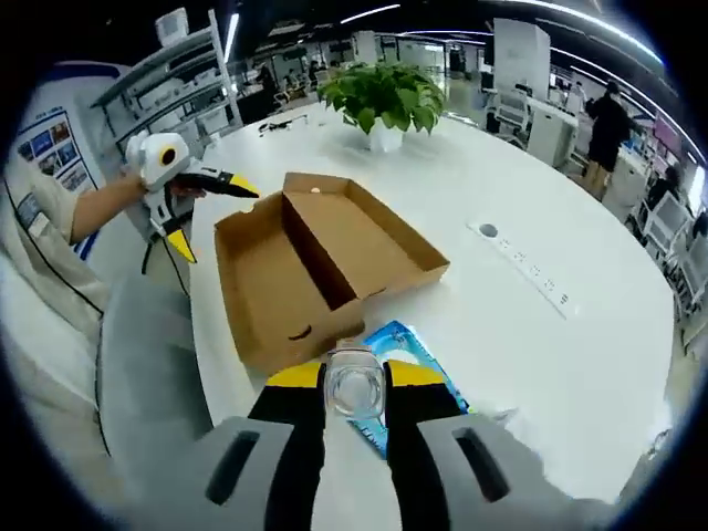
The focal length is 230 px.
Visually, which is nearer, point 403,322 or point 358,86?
point 403,322

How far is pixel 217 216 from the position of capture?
0.572m

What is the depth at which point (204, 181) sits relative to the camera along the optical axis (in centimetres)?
26.7

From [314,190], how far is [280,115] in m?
1.335

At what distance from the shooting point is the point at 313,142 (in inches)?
32.95

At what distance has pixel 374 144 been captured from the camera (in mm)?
673

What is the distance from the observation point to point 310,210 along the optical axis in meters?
0.392

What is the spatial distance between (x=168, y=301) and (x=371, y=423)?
441 millimetres

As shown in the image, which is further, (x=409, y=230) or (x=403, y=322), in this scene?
(x=409, y=230)

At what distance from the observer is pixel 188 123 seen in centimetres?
153.3

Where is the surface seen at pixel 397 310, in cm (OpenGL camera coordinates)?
(6.4, -7.2, -33.7)

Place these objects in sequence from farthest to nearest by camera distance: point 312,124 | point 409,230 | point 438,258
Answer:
point 312,124, point 409,230, point 438,258

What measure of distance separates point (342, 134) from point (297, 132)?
0.888ft

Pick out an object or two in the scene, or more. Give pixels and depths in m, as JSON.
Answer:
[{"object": "blue pack", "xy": [393, 343], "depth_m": 0.265}, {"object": "power strip", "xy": [533, 270], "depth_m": 0.343}, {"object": "potted plant", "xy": [387, 95], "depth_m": 0.507}, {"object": "box", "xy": [322, 260], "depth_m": 0.337}]

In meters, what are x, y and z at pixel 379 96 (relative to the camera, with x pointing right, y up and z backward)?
(0.069, 0.444, -0.512)

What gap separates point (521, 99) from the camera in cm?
174.3

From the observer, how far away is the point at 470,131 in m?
0.819

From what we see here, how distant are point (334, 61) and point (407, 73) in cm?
593.7
